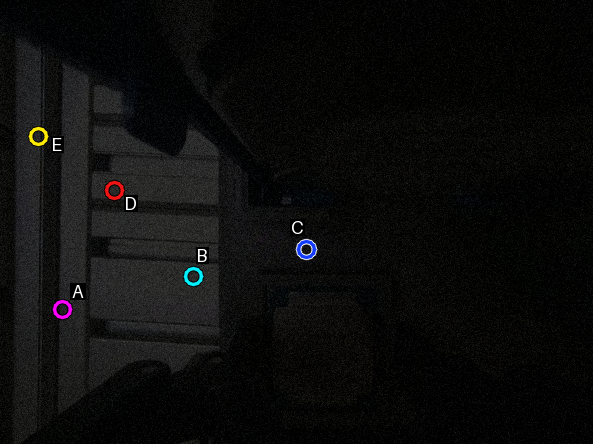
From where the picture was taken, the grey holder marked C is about 16 centimeters away.
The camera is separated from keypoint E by 17 centimeters.
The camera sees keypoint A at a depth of 18 centimeters.
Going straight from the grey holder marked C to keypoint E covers 14 centimeters.
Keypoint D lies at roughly 17 centimeters from the camera.
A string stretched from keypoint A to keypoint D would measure 6 centimeters.
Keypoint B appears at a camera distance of 17 centimeters.
